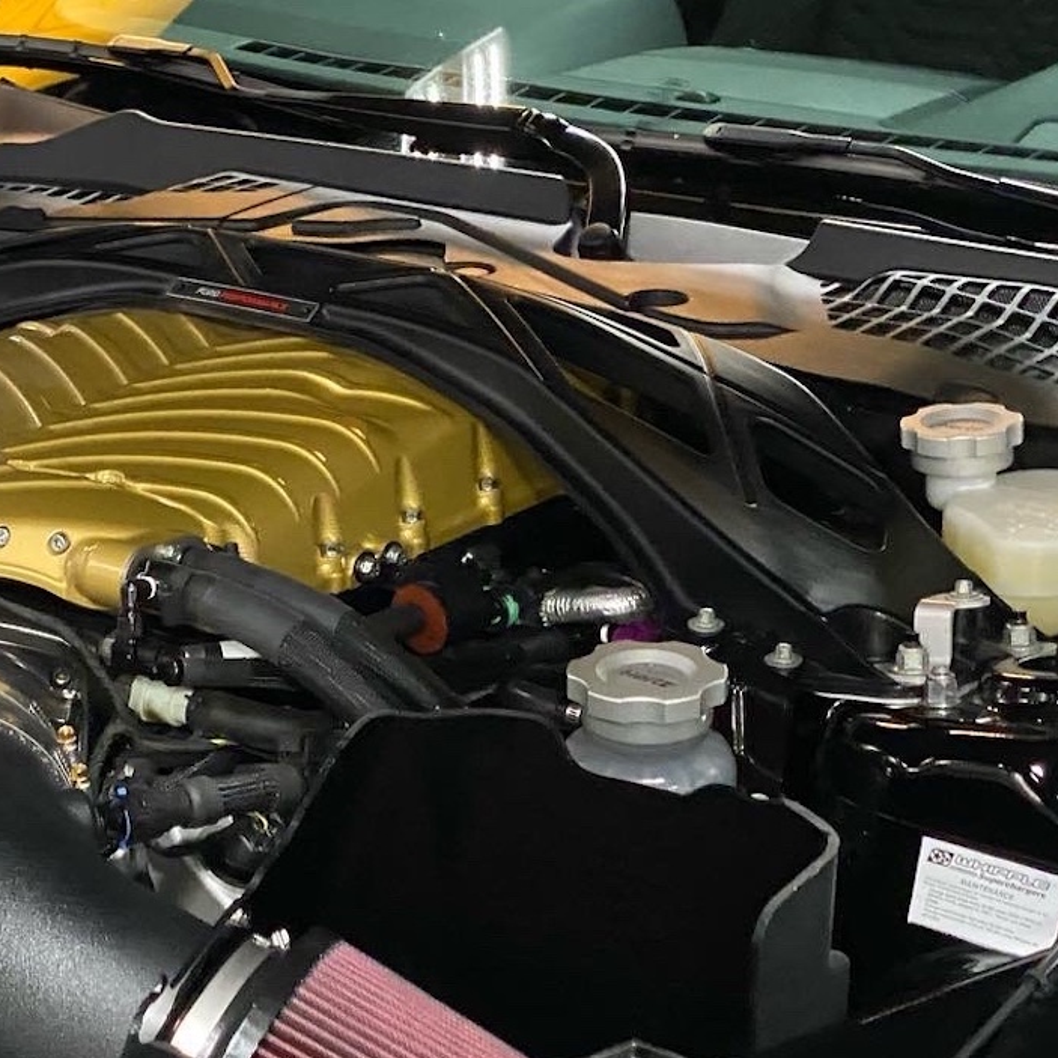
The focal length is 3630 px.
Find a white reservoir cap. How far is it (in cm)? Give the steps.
Pixel: (649, 691)
Edge pixels: (569, 690), (726, 691)
Apparent span = sqrt((726 - 569)^2 + (691 - 690)^2) = 157 px
Physical span ≈ 7.7 cm
Distance = focal length * physical span / apparent span = 3630 * 7.7 / 157 = 178.0 cm
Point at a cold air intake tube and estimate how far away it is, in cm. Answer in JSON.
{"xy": [50, 930], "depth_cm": 178.3}
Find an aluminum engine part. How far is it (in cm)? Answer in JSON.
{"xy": [100, 459], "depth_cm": 206.0}
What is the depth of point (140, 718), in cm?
200.7
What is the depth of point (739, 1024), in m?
1.75
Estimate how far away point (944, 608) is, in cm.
186.8
